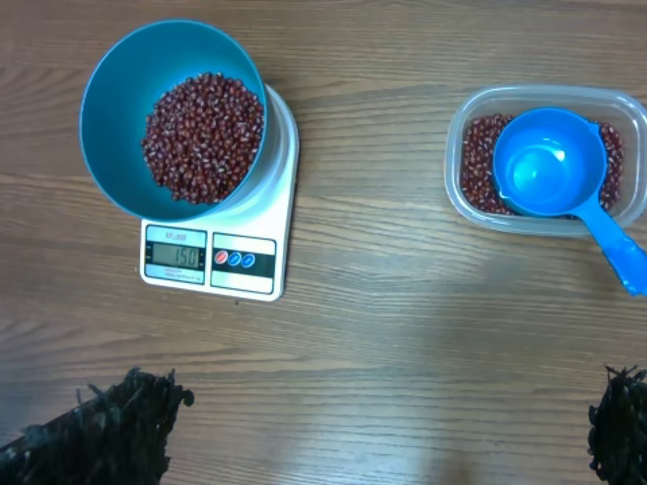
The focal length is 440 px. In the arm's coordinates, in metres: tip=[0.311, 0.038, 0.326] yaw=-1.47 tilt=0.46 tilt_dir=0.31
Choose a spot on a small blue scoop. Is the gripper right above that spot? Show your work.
Small blue scoop: at (550, 152)
Where the gripper would land: (426, 285)
Error right in the picture ~ 0.110 m
Error up in the picture ~ 0.122 m
Picture right, in the arm's axes = (cos(yaw), sin(yaw)) = (cos(-1.47), sin(-1.47)) = (0.101, -0.995)
Picture up, in the arm's axes = (-sin(yaw), cos(yaw)) = (0.995, 0.101)
Move = error right * picture right + error up * picture up = 0.110 * (0.101, -0.995) + 0.122 * (0.995, 0.101) = (0.133, -0.097) m
Goal = tip + move = (0.311, 0.038) + (0.133, -0.097) = (0.444, -0.059) m
Length of the move = sqrt(0.133**2 + (-0.097)**2) = 0.165 m
Lined up (within 0.02 m)? 0.165 >= 0.02, so no
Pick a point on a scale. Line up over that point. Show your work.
Scale: at (214, 255)
Where the gripper would land: (426, 285)
Error right in the picture ~ -0.210 m
Error up in the picture ~ 0.026 m
Picture right, in the arm's axes = (cos(yaw), sin(yaw)) = (cos(-1.47), sin(-1.47)) = (0.101, -0.995)
Picture up, in the arm's axes = (-sin(yaw), cos(yaw)) = (0.995, 0.101)
Move = error right * picture right + error up * picture up = -0.210 * (0.101, -0.995) + 0.026 * (0.995, 0.101) = (0.005, 0.212) m
Goal = tip + move = (0.311, 0.038) + (0.005, 0.212) = (0.316, 0.250) m
Length of the move = sqrt(0.005**2 + 0.212**2) = 0.212 m
Lined up before moving (within 0.02 m)? 0.212 >= 0.02, so no
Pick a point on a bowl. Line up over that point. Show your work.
Bowl: at (175, 49)
Where the gripper would land: (426, 285)
Error right in the picture ~ -0.222 m
Error up in the picture ~ 0.210 m
Picture right, in the arm's axes = (cos(yaw), sin(yaw)) = (cos(-1.47), sin(-1.47)) = (0.101, -0.995)
Picture up, in the arm's axes = (-sin(yaw), cos(yaw)) = (0.995, 0.101)
Move = error right * picture right + error up * picture up = -0.222 * (0.101, -0.995) + 0.210 * (0.995, 0.101) = (0.187, 0.242) m
Goal = tip + move = (0.311, 0.038) + (0.187, 0.242) = (0.498, 0.280) m
Length of the move = sqrt(0.187**2 + 0.242**2) = 0.306 m
Lined up before moving (within 0.02 m)? 0.306 >= 0.02, so no
